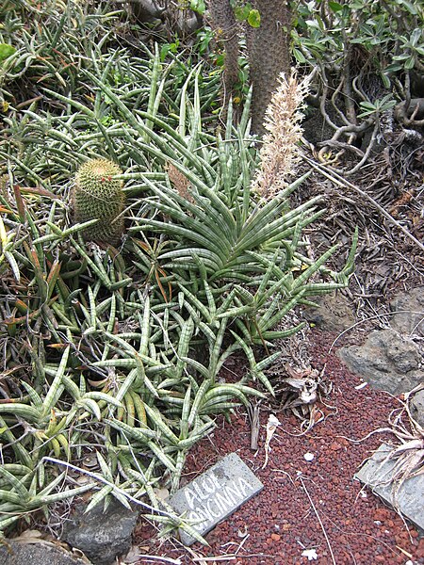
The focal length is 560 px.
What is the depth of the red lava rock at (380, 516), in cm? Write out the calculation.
Edge pixels: (373, 514), (389, 514)
Real size ≈ 5.9 cm
Size in pixels = 389 - 373 = 16 px
Depth = focal length * real size / size in pixels = 560 * 5.9 / 16 = 206.5 cm
